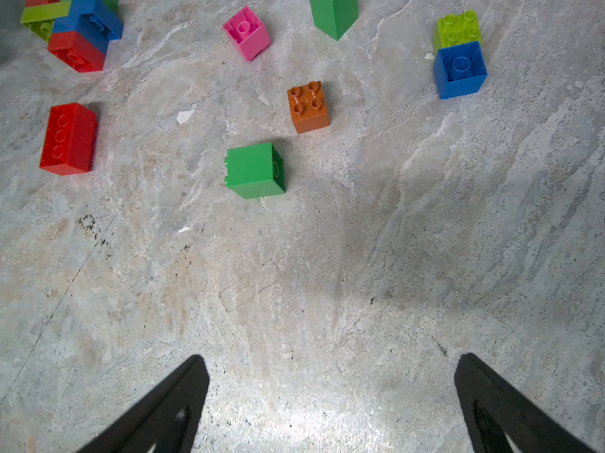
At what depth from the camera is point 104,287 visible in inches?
9.82

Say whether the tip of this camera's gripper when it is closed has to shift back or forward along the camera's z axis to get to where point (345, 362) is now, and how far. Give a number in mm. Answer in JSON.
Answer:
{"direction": "forward", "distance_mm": 100}

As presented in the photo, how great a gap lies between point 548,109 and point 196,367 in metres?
0.305

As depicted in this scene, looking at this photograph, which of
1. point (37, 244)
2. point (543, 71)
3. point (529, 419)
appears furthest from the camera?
point (37, 244)

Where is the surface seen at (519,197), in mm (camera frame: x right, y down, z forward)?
(177, -22, 191)

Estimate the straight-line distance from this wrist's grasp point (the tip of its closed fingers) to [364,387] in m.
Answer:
0.119

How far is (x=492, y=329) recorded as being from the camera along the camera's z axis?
0.177 m

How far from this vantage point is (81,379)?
235 mm

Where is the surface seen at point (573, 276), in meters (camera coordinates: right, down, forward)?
(0.203, 0.035, 0.172)

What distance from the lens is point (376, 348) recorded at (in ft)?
0.632

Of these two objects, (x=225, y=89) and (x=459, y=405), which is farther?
(x=225, y=89)

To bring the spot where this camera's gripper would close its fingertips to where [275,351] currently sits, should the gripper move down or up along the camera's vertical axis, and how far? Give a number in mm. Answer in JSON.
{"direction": "down", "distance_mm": 44}

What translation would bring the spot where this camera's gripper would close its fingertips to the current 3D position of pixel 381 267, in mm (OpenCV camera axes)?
(56, -19, 108)

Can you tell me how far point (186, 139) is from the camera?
0.269m

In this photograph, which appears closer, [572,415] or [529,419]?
[529,419]

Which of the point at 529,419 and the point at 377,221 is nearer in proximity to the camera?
the point at 529,419

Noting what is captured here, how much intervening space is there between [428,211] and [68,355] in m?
0.331

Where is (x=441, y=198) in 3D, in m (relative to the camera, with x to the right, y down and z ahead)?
(0.118, -0.022, 0.204)

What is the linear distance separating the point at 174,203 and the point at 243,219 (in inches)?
2.79

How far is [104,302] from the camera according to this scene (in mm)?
246

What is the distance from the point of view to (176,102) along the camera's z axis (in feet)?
0.926

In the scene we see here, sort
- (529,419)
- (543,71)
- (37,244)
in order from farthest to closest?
(37,244) → (543,71) → (529,419)

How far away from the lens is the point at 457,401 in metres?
0.174

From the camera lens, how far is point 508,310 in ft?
0.582

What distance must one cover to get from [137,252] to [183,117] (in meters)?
0.133

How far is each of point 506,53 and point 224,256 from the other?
311 millimetres

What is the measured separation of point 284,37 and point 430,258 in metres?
0.255
